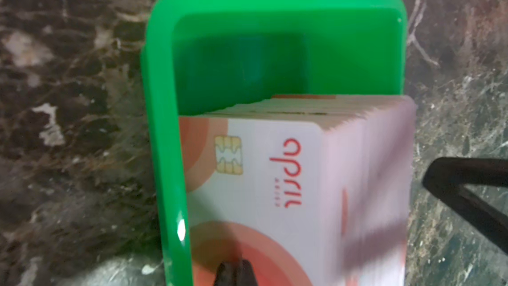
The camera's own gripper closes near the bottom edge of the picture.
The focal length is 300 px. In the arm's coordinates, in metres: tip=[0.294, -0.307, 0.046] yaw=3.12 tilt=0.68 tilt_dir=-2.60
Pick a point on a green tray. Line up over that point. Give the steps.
Green tray: at (240, 65)
Spot straight below the gripper: (233, 276)
Offset right in the picture ≈ 0.020 m
Offset up in the picture ≈ 0.062 m
Picture right, in the arm's axes = (cos(yaw), sin(yaw)) = (cos(3.12), sin(3.12)) = (-1.000, 0.022)
Picture up, in the arm's axes = (-sin(yaw), cos(yaw)) = (-0.022, -1.000)
Move = offset right × picture right + offset up × picture up = 0.020 × (-1.000, 0.022) + 0.062 × (-0.022, -1.000) = (-0.021, -0.062) m
Goal = tip + move = (0.294, -0.307) + (-0.021, -0.062) = (0.273, -0.369) m
Length of the move = √((-0.021)² + (-0.062)²) = 0.065 m
Lined up before moving (within 0.02 m)? 0.065 ≥ 0.02, so no
